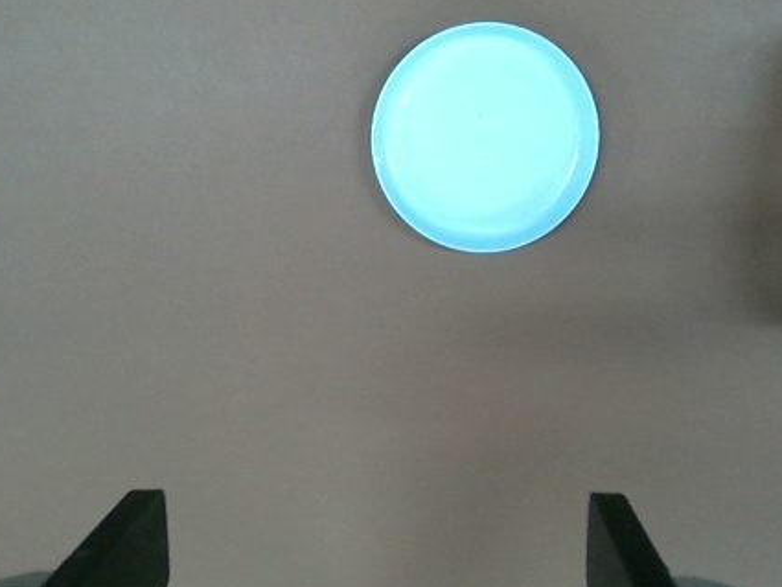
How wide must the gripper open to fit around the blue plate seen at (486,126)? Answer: 0.185 metres.
